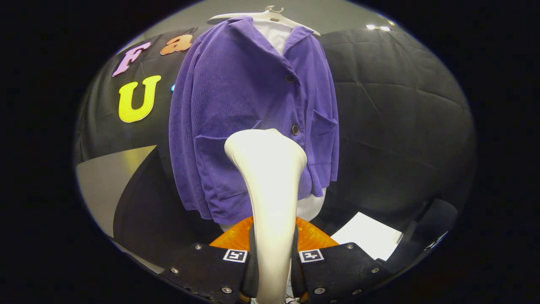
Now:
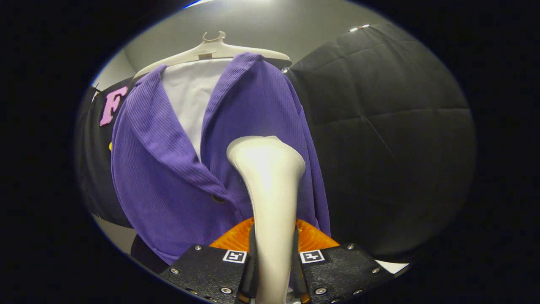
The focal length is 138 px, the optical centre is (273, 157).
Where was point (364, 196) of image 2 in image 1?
[352, 138]
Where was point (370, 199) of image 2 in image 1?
[357, 141]
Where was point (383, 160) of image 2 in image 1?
[369, 113]
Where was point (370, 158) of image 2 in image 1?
[359, 110]
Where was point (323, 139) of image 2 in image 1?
hidden
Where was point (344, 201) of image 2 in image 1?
hidden
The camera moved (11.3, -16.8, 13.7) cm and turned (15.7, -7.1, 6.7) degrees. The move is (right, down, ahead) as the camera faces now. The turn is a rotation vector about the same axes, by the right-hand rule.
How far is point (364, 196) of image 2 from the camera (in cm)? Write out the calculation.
In image 1: (352, 138)
Lens distortion: too large to triangulate
Estimated depth ~ 43.1 cm
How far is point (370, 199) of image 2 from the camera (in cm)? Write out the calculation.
In image 1: (357, 141)
Lens distortion: too large to triangulate
Estimated depth ~ 41.2 cm
